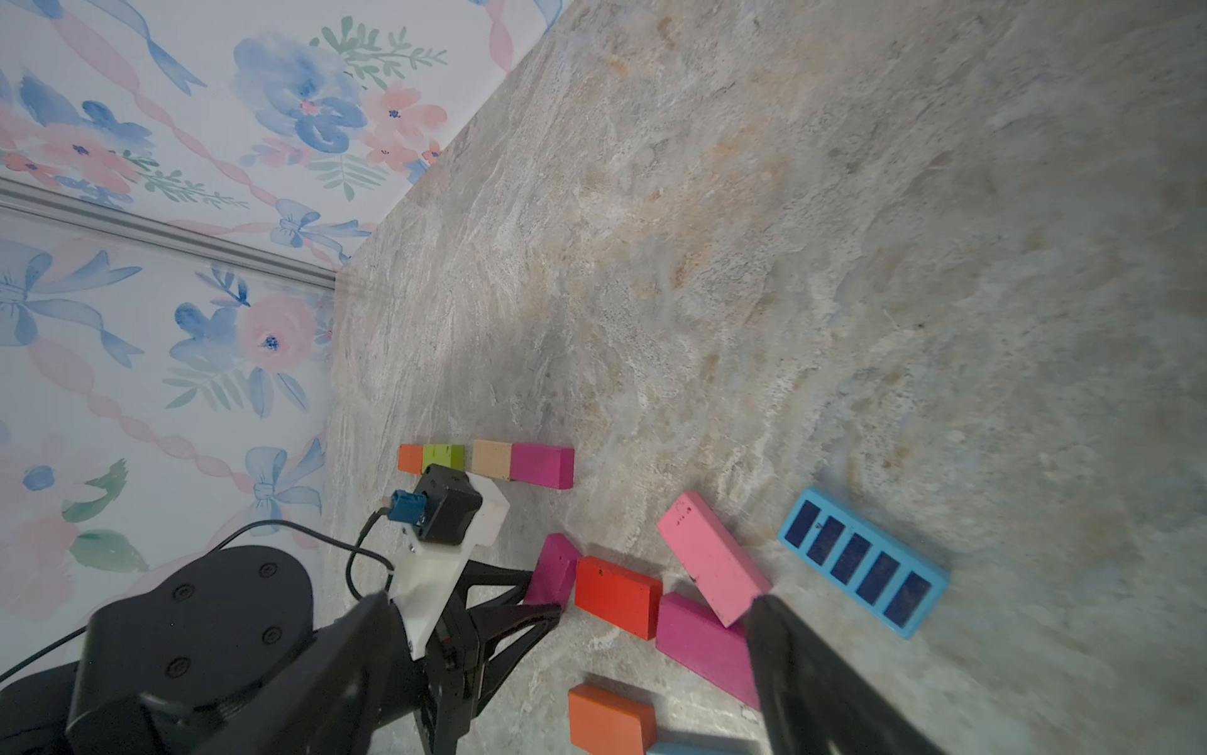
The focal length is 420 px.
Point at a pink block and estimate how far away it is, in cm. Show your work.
Location: (693, 640)
Endpoints: (698, 674), (726, 628)
Apparent size = sqrt((726 - 698)**2 + (674 - 628)**2) = 54 px
Physical size ~ 3.0 cm
Depth = focal length * physical size / apparent size = 420 * 3.0 / 54 = 23.3 cm
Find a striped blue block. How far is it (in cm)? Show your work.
Location: (894, 583)
Endpoints: (841, 590), (880, 531)
Apparent size = sqrt((880 - 841)**2 + (590 - 531)**2) = 71 px
Physical size ~ 3.0 cm
Depth = focal length * physical size / apparent size = 420 * 3.0 / 71 = 17.7 cm
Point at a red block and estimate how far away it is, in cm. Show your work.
Location: (618, 593)
Endpoints: (608, 621), (627, 569)
Apparent size = sqrt((627 - 608)**2 + (621 - 569)**2) = 55 px
Physical size ~ 3.4 cm
Depth = focal length * physical size / apparent size = 420 * 3.4 / 55 = 26.0 cm
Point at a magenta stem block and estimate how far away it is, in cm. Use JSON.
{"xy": [542, 465], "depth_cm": 33.3}
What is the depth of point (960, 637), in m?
0.171
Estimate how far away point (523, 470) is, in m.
0.347
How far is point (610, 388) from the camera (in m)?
0.314
